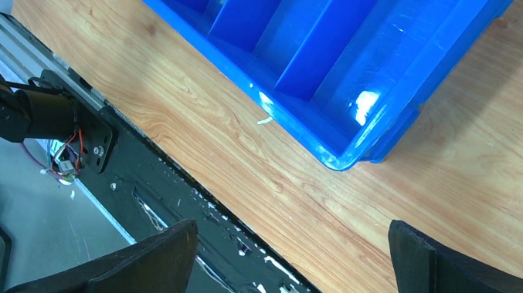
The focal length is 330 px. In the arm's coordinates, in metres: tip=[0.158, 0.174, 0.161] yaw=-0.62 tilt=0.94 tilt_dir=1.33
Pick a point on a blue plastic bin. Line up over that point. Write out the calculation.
Blue plastic bin: pixel (338, 62)
Where the gripper would land: (378, 203)
Gap right in the image ≈ -0.033 m
Gap up in the image ≈ 0.122 m
Image right, in the arm's axes = (cos(yaw), sin(yaw)) = (cos(-0.62), sin(-0.62)) = (0.814, -0.581)
Image up, in the arm's axes = (-sin(yaw), cos(yaw)) = (0.581, 0.814)
Move = gap right · image right + gap up · image up = -0.033 · (0.814, -0.581) + 0.122 · (0.581, 0.814) = (0.044, 0.118) m
New position = tip + move = (0.158, 0.174) + (0.044, 0.118) = (0.202, 0.292) m
Distance to move = √(0.044² + 0.118²) = 0.126 m
Lined up to begin with (within 0.02 m)? 0.126 ≥ 0.02, so no
